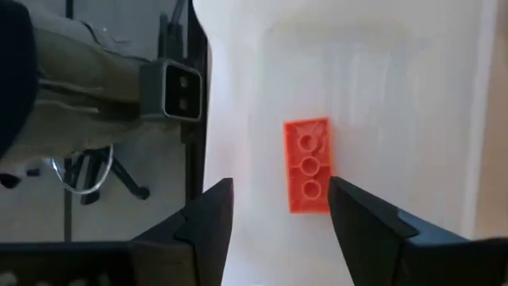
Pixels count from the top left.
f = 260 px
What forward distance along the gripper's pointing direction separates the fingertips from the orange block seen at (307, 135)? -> ~0.059 metres.
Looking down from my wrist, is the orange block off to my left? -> No.
